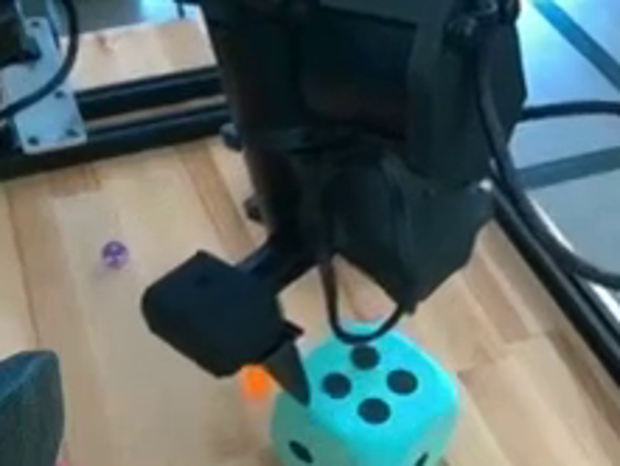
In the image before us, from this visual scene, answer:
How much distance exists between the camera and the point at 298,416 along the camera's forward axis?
19.36 inches

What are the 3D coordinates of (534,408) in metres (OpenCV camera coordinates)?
(0.145, 0.113, 0.588)

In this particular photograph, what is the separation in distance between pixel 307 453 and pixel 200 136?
13.55 inches

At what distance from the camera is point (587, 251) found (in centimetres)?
190.2

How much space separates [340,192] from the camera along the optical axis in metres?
0.392

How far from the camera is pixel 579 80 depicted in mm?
2358

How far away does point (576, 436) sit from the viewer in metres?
0.573

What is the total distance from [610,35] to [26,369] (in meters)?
2.631

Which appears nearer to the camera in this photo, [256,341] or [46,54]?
[256,341]

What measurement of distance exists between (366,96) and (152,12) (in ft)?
7.601

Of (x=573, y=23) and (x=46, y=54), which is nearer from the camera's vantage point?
(x=46, y=54)

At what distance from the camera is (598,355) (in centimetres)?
61.6

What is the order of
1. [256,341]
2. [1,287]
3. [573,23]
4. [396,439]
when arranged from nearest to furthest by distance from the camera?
[256,341], [396,439], [1,287], [573,23]

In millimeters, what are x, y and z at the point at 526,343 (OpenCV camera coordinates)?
(148, 76, 624)

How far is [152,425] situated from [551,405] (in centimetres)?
25.4

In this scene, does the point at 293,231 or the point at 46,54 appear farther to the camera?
the point at 46,54

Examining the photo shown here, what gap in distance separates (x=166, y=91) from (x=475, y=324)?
0.340 m

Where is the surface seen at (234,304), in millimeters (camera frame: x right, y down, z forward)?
(-32, 30, 390)

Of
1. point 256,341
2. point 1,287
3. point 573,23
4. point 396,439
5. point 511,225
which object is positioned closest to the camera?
point 256,341

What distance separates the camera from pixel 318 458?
1.649 feet

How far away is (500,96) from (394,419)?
20.8 cm

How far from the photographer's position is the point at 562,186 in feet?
6.707

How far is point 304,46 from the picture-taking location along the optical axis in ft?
1.127
